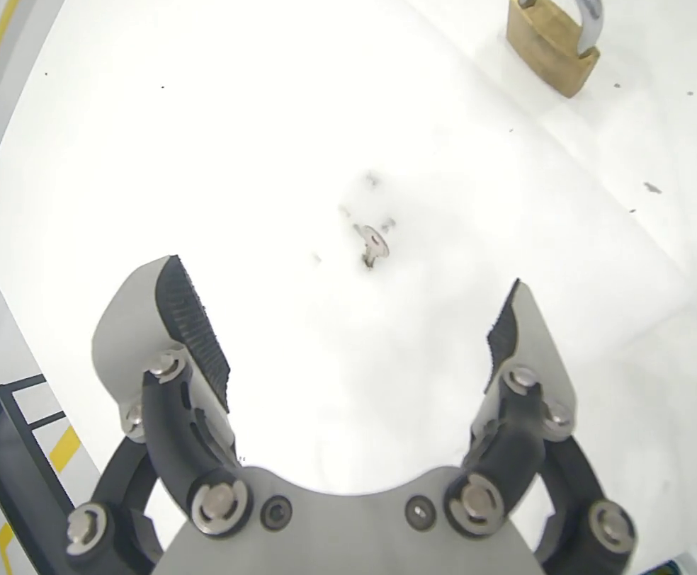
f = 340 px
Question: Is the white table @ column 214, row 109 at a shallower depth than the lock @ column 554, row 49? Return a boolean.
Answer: False

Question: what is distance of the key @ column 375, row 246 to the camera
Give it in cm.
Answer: Around 19.5 cm

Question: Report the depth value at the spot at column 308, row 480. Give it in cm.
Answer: Around 23.2 cm

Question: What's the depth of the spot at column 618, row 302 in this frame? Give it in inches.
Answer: Around 6.0 in

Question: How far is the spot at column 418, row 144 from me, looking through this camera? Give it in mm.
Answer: Around 179 mm

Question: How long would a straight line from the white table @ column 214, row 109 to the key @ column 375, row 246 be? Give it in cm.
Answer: Around 15.0 cm

